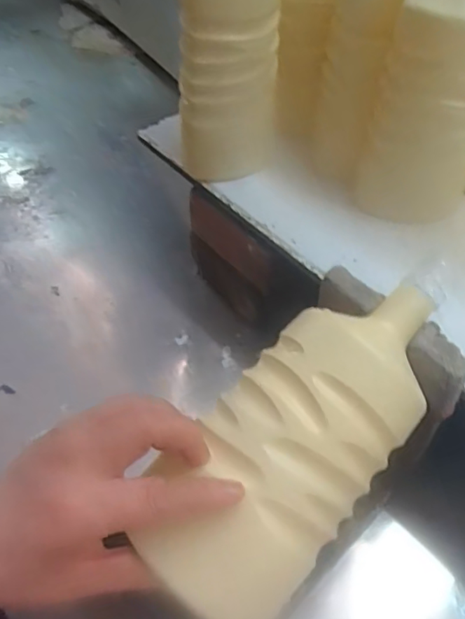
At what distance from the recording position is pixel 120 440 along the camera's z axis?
0.977 feet

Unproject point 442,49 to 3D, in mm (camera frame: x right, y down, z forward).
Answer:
(147, -183, 369)

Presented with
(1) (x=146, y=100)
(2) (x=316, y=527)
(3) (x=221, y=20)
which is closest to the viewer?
(2) (x=316, y=527)

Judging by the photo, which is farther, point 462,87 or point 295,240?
point 295,240

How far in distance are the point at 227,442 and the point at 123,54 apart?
0.745 meters

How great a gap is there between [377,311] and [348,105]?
19.5 centimetres

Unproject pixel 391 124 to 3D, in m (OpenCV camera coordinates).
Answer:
(0.125, -0.147, 0.422)

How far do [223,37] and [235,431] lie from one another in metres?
0.291

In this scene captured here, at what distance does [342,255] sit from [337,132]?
4.23 inches

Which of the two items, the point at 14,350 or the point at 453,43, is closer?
the point at 453,43

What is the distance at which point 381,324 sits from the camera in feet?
1.159

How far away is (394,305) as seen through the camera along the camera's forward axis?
360mm

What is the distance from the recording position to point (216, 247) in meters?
0.542

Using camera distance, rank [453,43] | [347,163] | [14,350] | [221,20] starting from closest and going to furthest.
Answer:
[453,43]
[221,20]
[347,163]
[14,350]

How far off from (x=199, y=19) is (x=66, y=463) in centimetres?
31.5

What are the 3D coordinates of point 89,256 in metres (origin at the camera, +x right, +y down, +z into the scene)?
(-0.149, -0.058, 0.615)

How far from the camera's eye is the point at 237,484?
0.306 metres

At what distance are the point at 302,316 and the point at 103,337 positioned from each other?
24.4 cm

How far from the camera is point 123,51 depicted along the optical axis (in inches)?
34.73

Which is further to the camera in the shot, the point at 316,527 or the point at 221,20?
the point at 221,20

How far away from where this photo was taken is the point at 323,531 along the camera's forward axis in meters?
0.319

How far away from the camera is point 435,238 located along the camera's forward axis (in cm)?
45.9

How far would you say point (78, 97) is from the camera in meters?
0.812
